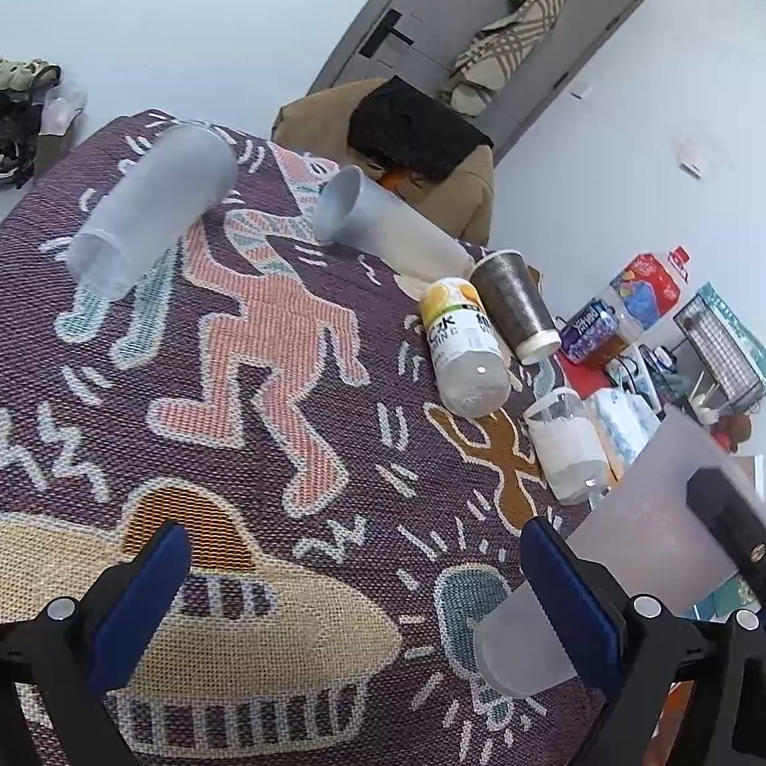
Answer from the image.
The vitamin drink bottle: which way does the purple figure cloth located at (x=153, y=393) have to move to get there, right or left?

Right

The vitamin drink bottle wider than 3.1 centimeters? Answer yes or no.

Yes

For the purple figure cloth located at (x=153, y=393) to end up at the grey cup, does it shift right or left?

Right

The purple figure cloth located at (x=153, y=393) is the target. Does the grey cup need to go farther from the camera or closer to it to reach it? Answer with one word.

Closer

